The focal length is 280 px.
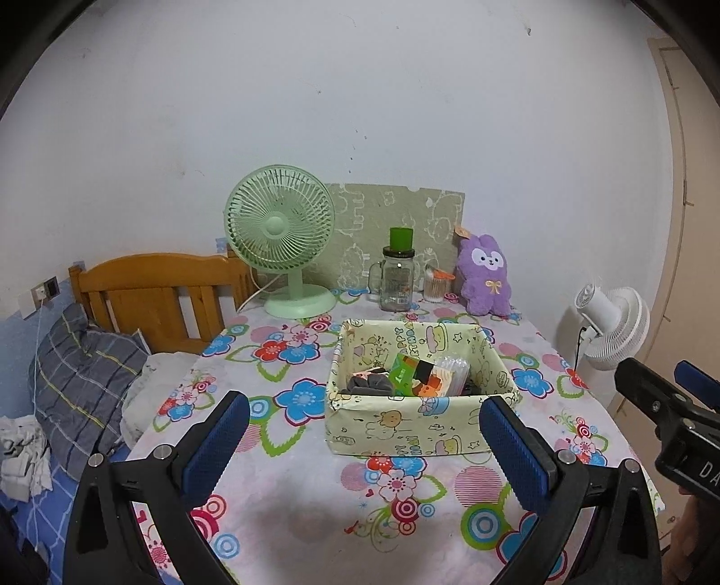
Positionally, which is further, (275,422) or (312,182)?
(312,182)

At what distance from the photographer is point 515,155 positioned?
1.935 feet

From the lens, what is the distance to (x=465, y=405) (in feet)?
0.79

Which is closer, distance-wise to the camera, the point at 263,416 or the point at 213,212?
the point at 263,416

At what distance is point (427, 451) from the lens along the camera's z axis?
10.81 inches

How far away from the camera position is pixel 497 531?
0.614 feet

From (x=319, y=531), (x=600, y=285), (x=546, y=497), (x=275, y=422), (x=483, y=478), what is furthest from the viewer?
(x=600, y=285)

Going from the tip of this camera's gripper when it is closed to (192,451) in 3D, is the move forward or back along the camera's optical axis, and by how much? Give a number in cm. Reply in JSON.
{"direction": "back", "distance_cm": 6.5}

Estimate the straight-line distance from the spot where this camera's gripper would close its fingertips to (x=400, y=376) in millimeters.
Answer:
176

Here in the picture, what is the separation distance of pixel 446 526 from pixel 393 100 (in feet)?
2.69

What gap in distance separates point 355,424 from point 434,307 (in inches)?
18.38

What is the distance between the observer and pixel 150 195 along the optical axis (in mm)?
618

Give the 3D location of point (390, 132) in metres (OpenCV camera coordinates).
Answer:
(0.069, -0.457, 0.584)

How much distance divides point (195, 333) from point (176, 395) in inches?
21.54

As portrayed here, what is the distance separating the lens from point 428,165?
620 millimetres

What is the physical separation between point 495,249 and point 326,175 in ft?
1.57

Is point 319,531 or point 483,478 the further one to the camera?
point 483,478

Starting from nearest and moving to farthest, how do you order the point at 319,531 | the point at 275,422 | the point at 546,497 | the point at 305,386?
the point at 546,497 → the point at 319,531 → the point at 275,422 → the point at 305,386

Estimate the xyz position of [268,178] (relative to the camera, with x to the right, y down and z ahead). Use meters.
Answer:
(-0.168, -0.244, 0.434)

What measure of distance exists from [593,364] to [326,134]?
1.03 m

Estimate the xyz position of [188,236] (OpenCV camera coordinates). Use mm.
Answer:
(-520, -232, 686)

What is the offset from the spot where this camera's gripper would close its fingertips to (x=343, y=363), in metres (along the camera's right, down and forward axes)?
(-0.022, 0.023, 0.192)

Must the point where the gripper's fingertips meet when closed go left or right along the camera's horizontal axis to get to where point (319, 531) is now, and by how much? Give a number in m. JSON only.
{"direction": "left", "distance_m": 0.041}

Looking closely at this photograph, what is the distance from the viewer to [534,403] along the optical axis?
0.35 m

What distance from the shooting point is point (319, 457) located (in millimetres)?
286

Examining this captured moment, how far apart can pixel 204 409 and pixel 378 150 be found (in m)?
0.67

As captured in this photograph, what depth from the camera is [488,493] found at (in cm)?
23.1
